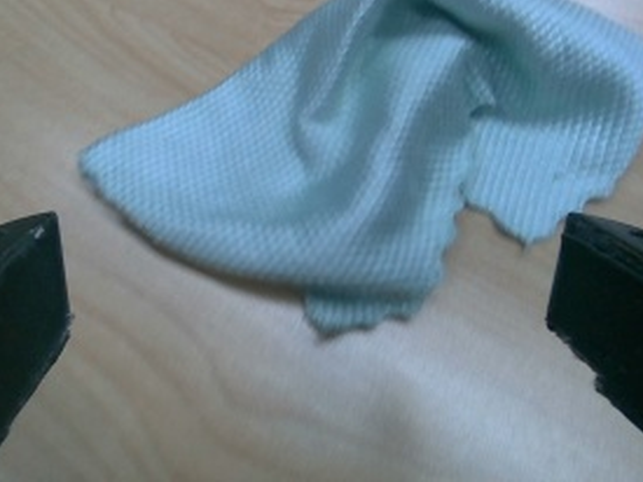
[INFO] est. length of the light-blue cloth at (450, 92): 17.4 cm
